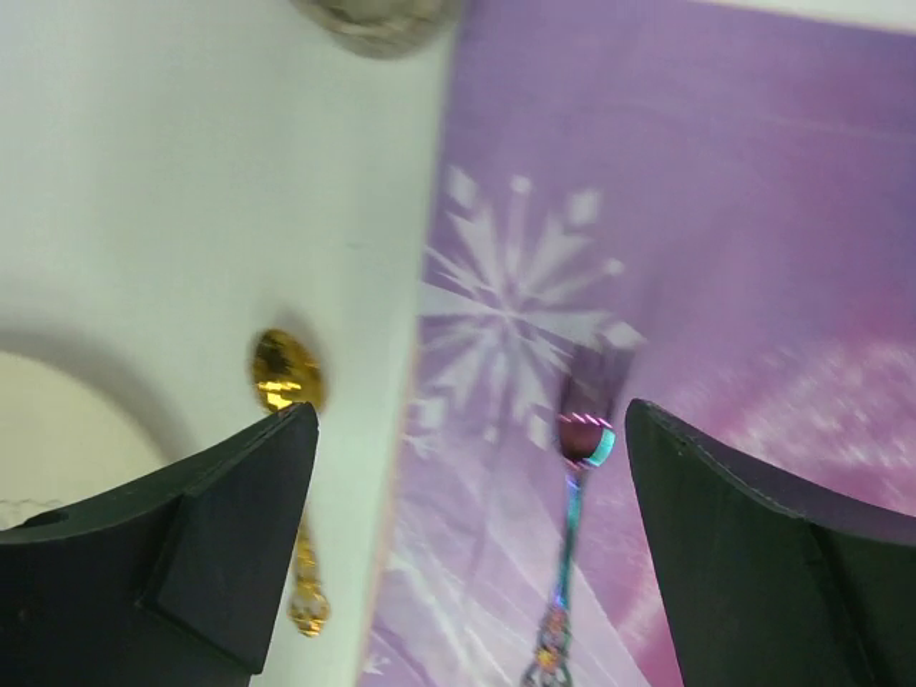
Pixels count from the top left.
Hit the purple placemat @ (744, 215) from its right side, as seen in the image: would it move toward the picture's middle?
yes
On the horizontal interval spanning the centers of the fork @ (584, 437) and the gold spoon @ (286, 375), which end, left or right, is the fork @ (584, 437) at?
right
Would you agree or disagree with calling it a mistake to say the fork @ (584, 437) is left of the gripper from the camera's view?
agree
Would swinging the camera left bring the purple placemat @ (744, 215) closer to the middle of the image?
no
